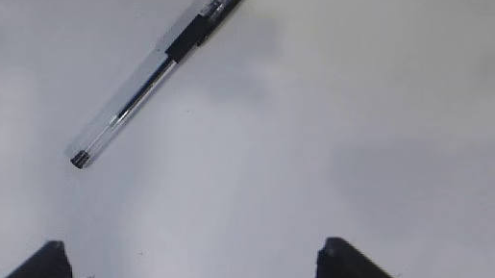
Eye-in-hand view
<question>How far should the hand move laterally to line up with the pen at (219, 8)? Tell me briefly.</question>
<answer>Just about 1.9 cm to the right.</answer>
<question>Up or down, and how much, to bring the fingers in line with the pen in the wrist camera picture? Tell me briefly.</question>
<answer>Just 3.7 cm up.</answer>
<question>How far in front of the tool tip does the pen sit along the gripper's pointing direction, ignoring sideways offset? Tell me briefly.</question>
<answer>Something like 18.1 cm.</answer>
